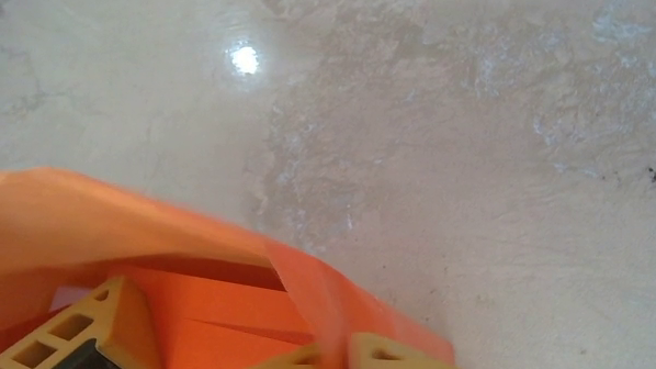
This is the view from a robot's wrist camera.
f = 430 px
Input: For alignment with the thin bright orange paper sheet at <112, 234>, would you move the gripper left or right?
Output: left
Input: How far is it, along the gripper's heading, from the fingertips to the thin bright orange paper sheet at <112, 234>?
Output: about 4.1 centimeters
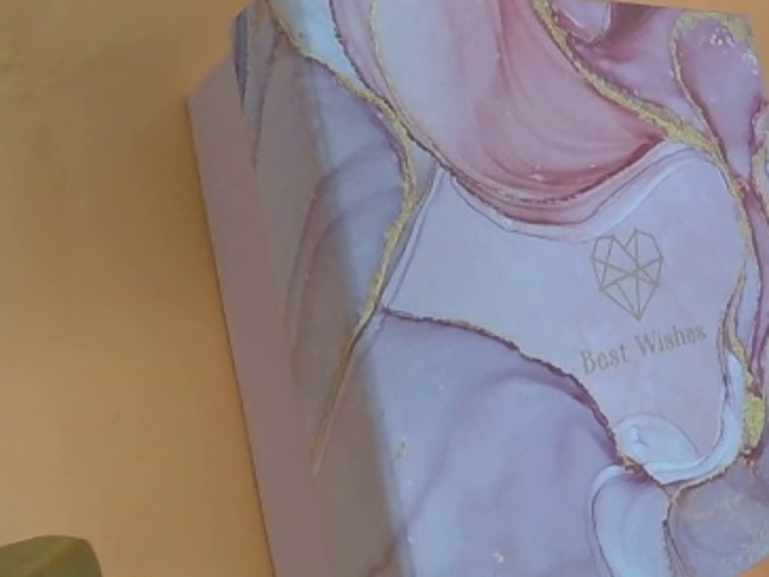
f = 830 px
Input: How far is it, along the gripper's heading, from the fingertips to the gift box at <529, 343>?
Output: about 8.1 centimeters
